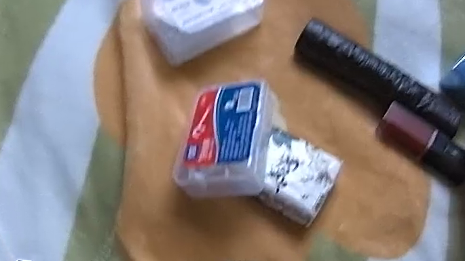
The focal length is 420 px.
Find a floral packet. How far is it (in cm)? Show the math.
Location: (305, 178)
Edges: (275, 211), (311, 145)
Span in the image = √((311 − 275)² + (211 − 145)²) = 75 px
Real span ≈ 5.0 cm
Depth = focal length × real span ÷ span in the image = 420 × 5.0 ÷ 75 = 28.0 cm
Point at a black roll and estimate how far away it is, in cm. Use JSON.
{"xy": [376, 73], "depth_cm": 30.9}
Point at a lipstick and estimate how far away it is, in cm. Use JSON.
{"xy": [420, 141], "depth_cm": 28.8}
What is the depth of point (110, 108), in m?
0.287
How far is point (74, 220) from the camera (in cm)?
26.2
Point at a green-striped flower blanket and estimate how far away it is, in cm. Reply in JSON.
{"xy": [23, 59], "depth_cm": 29.0}
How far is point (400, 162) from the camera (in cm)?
29.4
